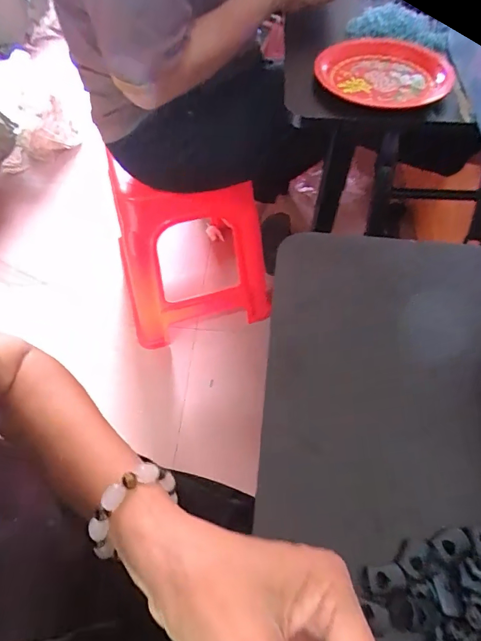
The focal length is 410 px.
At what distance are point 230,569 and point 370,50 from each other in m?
0.625

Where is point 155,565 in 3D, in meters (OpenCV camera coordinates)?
(-0.038, 0.111, 0.186)

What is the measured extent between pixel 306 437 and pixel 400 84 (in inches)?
17.15

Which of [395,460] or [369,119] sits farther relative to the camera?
[369,119]

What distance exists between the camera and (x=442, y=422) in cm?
37.9

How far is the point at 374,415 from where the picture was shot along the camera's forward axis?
0.378 metres

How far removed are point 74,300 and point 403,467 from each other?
1474mm

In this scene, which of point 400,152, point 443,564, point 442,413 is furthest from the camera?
point 400,152

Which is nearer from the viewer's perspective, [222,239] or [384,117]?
[384,117]

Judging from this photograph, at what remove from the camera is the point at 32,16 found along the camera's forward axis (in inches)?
65.41

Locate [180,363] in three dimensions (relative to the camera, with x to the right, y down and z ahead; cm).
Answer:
(-16.0, 11.6, 110.4)

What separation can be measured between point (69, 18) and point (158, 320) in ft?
2.108

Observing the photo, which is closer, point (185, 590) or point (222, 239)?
point (185, 590)

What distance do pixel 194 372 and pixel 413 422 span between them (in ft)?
2.529

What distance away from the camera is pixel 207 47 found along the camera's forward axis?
0.517 metres

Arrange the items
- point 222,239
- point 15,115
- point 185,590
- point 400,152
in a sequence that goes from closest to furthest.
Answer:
point 185,590
point 400,152
point 222,239
point 15,115

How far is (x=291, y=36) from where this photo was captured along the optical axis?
2.248 feet

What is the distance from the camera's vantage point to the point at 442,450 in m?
0.375

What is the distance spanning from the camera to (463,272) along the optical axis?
0.367 metres

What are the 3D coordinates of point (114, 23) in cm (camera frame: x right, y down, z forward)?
(-15.2, -35.7, 49.6)

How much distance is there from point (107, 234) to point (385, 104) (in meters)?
1.409

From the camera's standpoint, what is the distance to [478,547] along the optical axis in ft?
0.789

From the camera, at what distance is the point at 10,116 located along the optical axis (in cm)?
145.8
